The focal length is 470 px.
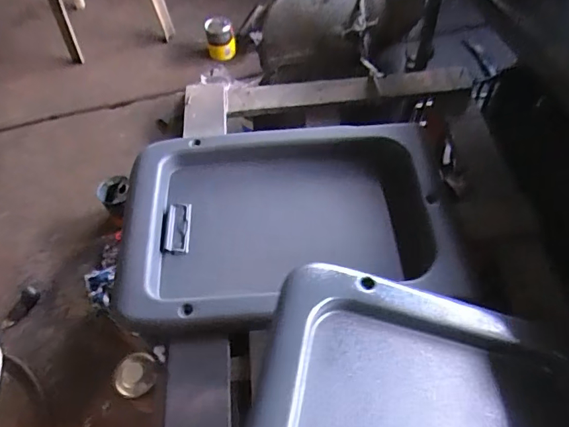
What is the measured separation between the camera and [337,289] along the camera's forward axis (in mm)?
439

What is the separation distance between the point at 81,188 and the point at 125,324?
1120 millimetres

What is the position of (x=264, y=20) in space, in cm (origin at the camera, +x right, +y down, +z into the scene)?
(-4.0, -39.3, 97.4)

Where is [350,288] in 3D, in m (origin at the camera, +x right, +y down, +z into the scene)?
(0.062, 0.071, 0.441)

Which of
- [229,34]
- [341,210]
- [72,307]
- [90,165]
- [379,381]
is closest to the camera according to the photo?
[379,381]

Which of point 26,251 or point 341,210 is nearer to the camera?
point 341,210

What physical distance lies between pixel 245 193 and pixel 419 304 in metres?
0.309

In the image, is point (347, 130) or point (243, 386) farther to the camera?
point (243, 386)

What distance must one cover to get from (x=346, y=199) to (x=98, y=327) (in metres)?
0.872

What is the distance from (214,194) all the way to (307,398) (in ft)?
1.125

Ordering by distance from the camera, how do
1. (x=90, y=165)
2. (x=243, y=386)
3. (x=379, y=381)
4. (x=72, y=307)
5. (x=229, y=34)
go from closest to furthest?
(x=379, y=381) < (x=243, y=386) < (x=72, y=307) < (x=90, y=165) < (x=229, y=34)

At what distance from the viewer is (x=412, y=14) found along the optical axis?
2.960 feet

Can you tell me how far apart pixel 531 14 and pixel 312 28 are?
40.4 cm

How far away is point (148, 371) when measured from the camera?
1.048m

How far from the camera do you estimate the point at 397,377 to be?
0.429 metres

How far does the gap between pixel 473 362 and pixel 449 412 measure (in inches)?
2.24

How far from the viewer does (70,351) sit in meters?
1.196

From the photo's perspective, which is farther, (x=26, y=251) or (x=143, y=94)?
(x=143, y=94)

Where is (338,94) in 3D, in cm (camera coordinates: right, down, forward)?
(8.8, -19.3, 77.3)

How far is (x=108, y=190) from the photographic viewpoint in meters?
1.337

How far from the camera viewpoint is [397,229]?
0.627 m

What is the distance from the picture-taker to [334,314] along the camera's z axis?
17.48 inches

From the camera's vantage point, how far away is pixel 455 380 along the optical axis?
441mm
